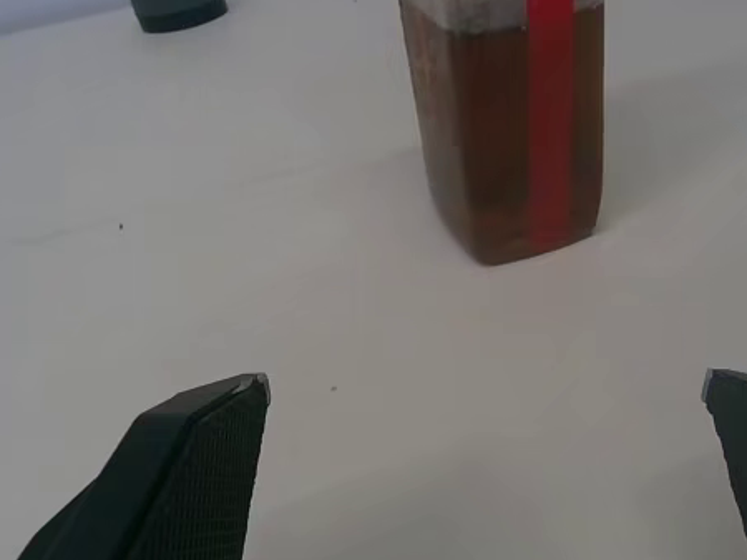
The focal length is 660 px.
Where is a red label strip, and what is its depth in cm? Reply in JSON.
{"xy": [556, 183], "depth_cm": 18.7}
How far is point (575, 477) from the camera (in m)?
0.137
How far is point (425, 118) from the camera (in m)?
0.198
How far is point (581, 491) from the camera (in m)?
0.134
